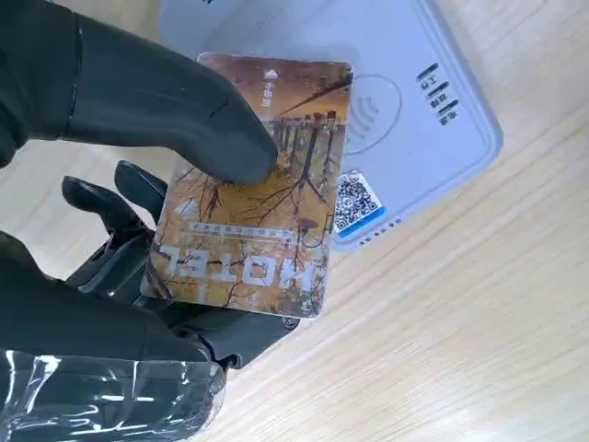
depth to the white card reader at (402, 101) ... 16 centimeters
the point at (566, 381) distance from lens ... 28 centimeters
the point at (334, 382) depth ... 27 centimeters
